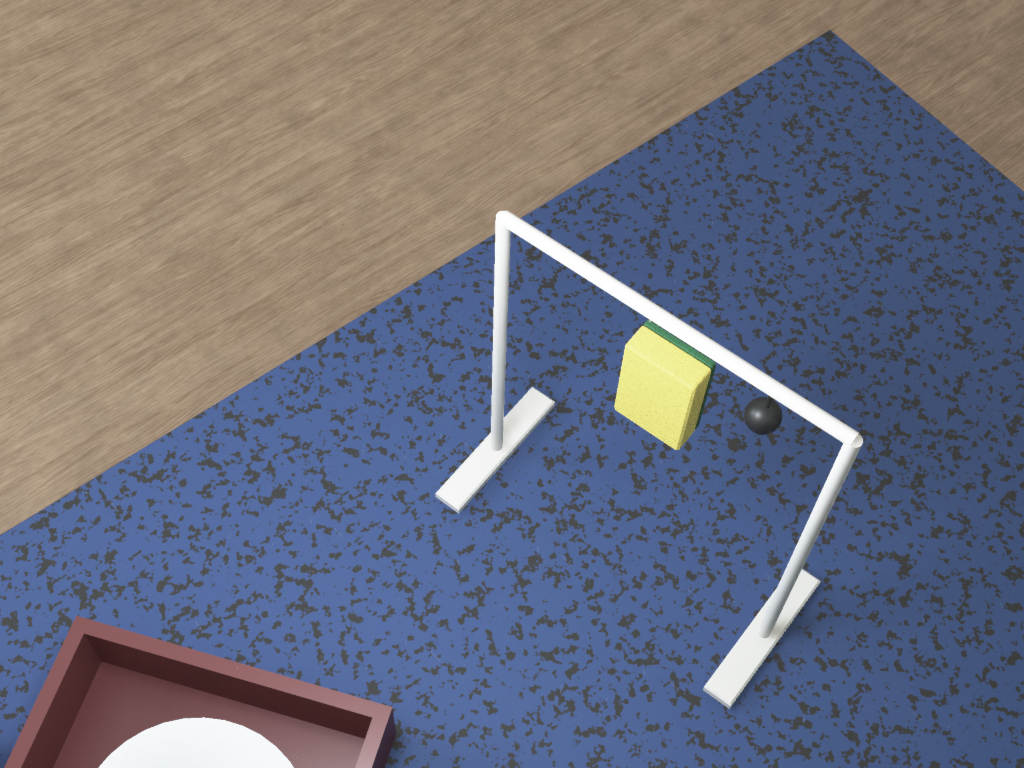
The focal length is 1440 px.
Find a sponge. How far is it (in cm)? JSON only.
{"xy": [663, 384], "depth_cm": 110.7}
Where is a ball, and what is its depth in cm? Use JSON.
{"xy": [762, 416], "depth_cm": 108.9}
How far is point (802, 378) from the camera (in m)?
1.536
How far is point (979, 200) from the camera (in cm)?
166.7
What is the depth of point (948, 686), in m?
1.363
